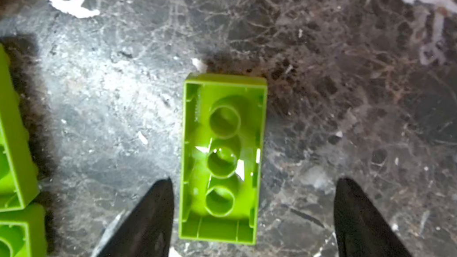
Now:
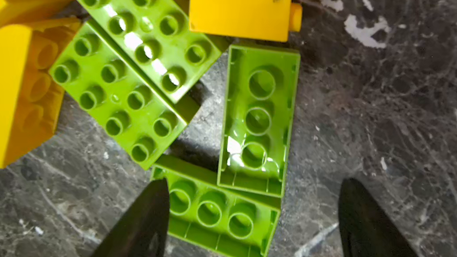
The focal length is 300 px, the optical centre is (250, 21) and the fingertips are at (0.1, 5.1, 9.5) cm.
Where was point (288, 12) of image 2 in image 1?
out of view
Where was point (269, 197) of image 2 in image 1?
[13, 212]
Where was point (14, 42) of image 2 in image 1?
out of view
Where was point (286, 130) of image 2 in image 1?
[14, 134]
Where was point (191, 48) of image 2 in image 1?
out of view
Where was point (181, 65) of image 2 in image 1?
out of view
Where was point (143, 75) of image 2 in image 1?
out of view
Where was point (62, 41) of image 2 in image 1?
out of view
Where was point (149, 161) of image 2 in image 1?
out of view
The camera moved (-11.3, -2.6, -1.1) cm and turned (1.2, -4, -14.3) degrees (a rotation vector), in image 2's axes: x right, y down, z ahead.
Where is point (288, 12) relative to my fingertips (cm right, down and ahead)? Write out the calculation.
In image 1: out of view, so can't triangulate
Estimated depth ≈ 11.1 cm
Right of the camera = (x - centre x) × depth / focal length = (288 - 250) × 11.1 / 300 = 1.4 cm
Down from the camera = (y - centre y) × depth / focal length = (12 - 21) × 11.1 / 300 = -0.3 cm
From the fingertips = (right, down, depth) - fingertips = (1.4, -0.3, 11.1) - (0.1, 5.1, 9.5) = (1.3, -5.4, 1.6) cm
Between the fingers? no
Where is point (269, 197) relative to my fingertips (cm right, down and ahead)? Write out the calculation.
In image 1: (13, 212)
Lens distortion: small
With the camera's turn undone = (13, 212) rotated by (-1.2, 4, 14.3) degrees = (5, 151)
Disparity in x = 5 - 269 = -264 px
Pixels from centre = 5 - 250 = -245 px
Depth = (focal length × move right - pixels from centre × move ahead) / disparity = (300 × (-11.3) - (-245) × (-1.1)) / (-264) = (-3390 - 269.5) / (-264) = -3659.5 / (-264) = 13.9 cm
Right of the camera ≈ 0.9 cm
Down from the camera ≈ 7.6 cm
From the fingertips = (right, down, depth) - fingertips = (0.9, 7.6, 13.9) - (0.1, 5.1, 9.5) = (0.8, 2.5, 4.4) cm
Between the fingers? no
